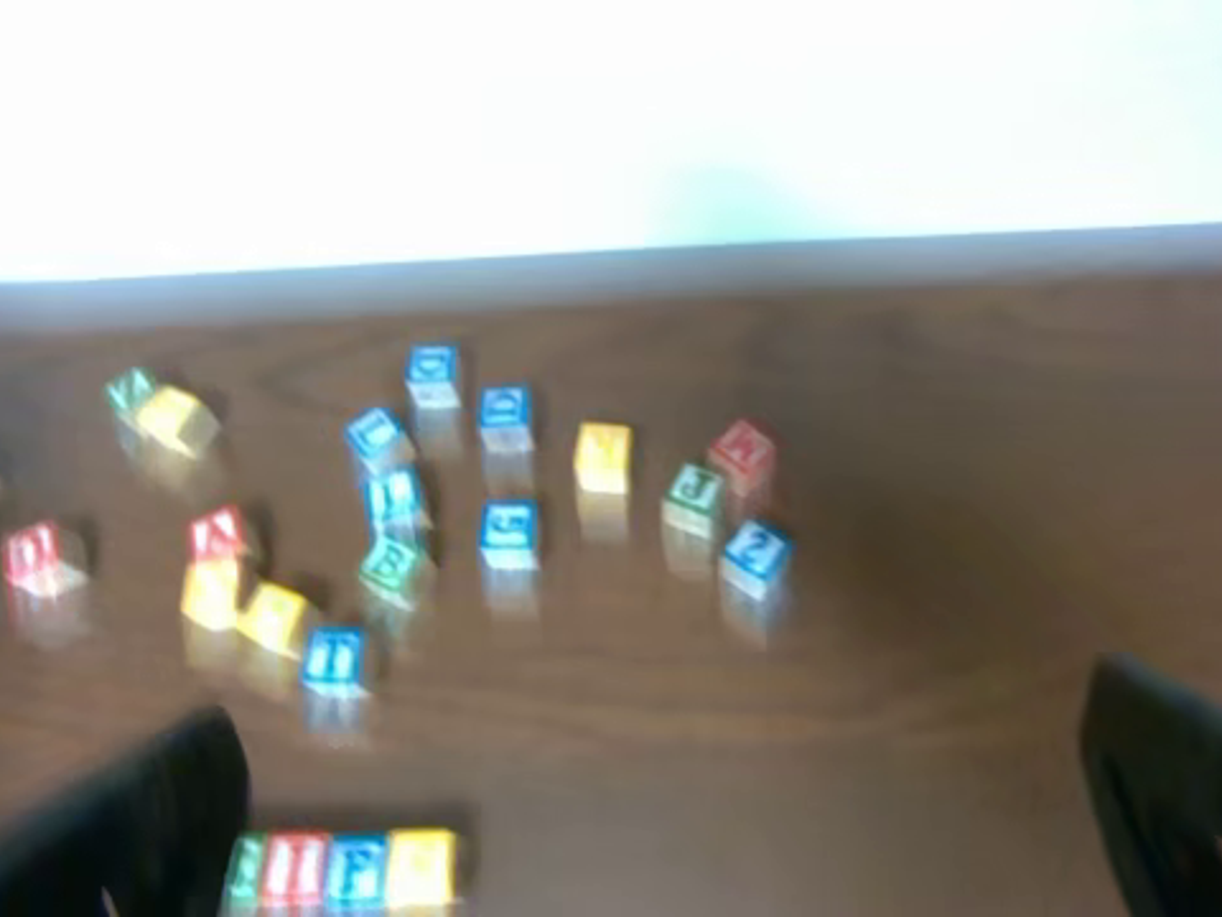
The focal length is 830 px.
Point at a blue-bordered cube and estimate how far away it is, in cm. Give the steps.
Pixel: (510, 513)
Opposite edges: (507, 500), (507, 569)
Span in the image = 569 - 500 = 69 px
Actual span ≈ 4.0 cm
Depth = focal length * actual span / span in the image = 830 * 4.0 / 69 = 48.1 cm
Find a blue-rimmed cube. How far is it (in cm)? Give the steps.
Pixel: (431, 365)
Opposite edges: (432, 345), (432, 408)
Span in the image = 408 - 345 = 63 px
Actual span ≈ 4.1 cm
Depth = focal length * actual span / span in the image = 830 * 4.1 / 63 = 54.0 cm
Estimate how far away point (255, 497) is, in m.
0.526
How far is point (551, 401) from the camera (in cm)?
54.8
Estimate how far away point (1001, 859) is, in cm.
39.8
